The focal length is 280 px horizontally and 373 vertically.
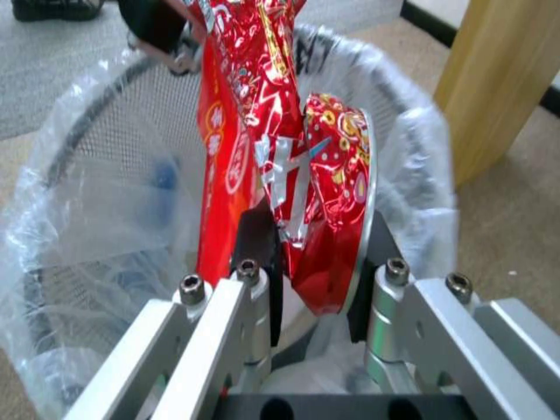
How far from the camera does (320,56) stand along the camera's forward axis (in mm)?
223

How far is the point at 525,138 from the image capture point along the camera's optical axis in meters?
0.782

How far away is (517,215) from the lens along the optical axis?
645mm

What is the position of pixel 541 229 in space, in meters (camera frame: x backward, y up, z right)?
(-0.627, -0.035, 0.582)

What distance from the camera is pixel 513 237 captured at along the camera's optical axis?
616mm

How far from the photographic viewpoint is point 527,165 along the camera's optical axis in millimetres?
729

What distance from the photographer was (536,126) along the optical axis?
807 millimetres

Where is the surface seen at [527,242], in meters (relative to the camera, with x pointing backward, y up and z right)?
(-0.609, -0.056, 0.535)

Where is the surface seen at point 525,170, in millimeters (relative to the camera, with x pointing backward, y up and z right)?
(-722, 75, 630)

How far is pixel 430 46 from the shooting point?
1.041 meters

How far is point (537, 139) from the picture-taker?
0.782 m

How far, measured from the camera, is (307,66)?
23.1cm
